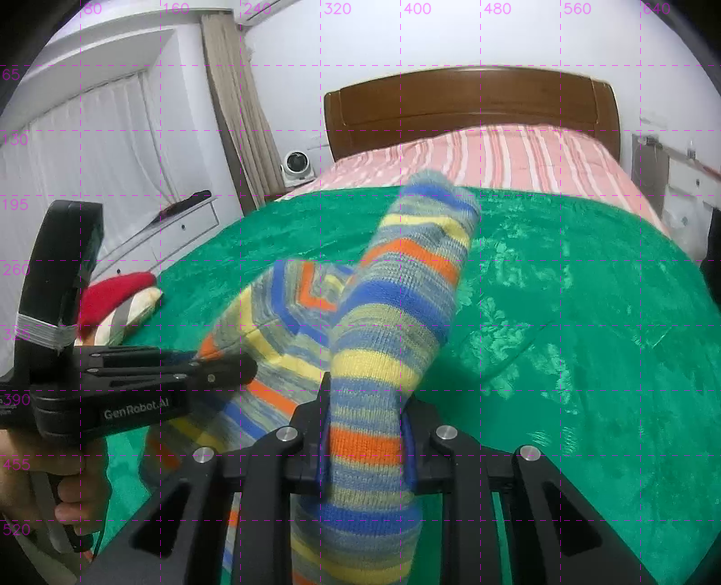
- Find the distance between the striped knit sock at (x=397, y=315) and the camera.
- 10.0 cm.
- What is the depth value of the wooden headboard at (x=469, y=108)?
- 111.3 cm.
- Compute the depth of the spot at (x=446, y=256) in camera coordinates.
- 11.3 cm.
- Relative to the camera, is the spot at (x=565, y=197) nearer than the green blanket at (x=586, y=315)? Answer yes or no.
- No.
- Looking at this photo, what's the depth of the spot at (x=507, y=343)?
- 26.8 cm.
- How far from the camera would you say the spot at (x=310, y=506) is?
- 7.1 cm.
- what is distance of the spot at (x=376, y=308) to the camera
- 10.2 cm.
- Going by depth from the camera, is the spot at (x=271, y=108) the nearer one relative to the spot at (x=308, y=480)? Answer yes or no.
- No.
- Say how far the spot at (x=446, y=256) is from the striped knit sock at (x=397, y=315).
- 3.7 cm.
